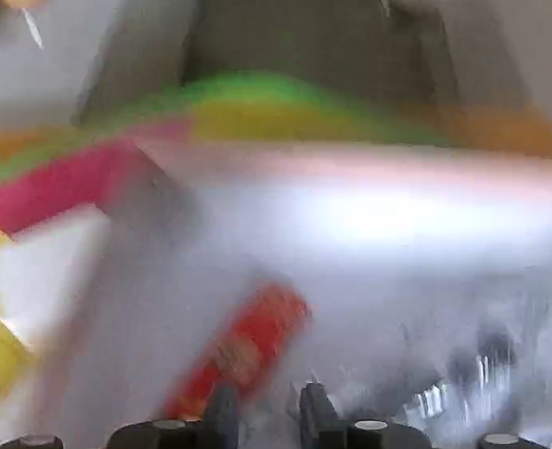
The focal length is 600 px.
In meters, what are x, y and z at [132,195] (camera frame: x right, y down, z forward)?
(-0.048, -0.010, 0.199)

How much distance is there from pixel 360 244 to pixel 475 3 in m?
0.51

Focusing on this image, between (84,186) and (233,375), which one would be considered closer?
(233,375)

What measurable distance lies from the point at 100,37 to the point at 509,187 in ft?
1.77

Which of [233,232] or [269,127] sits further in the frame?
[269,127]

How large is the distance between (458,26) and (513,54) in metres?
0.23

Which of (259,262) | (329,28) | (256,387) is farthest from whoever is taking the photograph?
(329,28)

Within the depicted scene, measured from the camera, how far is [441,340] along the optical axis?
0.20 metres

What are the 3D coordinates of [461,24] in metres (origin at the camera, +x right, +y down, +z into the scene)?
(0.225, -0.243, 0.676)

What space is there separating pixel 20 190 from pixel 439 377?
228 millimetres

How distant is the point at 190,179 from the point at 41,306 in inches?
3.21

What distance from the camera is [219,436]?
94 millimetres

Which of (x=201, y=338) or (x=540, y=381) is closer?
(x=540, y=381)

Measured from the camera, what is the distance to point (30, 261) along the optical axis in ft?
0.78

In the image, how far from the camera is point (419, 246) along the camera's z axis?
0.21m

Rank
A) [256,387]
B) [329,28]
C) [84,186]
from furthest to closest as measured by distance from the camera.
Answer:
[329,28]
[84,186]
[256,387]

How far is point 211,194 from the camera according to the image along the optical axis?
0.21 meters

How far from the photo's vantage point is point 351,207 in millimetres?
205

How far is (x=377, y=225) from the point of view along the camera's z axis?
209mm

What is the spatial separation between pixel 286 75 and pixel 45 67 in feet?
2.09

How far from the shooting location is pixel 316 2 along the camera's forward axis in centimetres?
132.5

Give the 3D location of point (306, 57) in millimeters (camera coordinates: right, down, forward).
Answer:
(63, -340, 1189)

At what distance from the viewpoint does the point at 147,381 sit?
0.21m
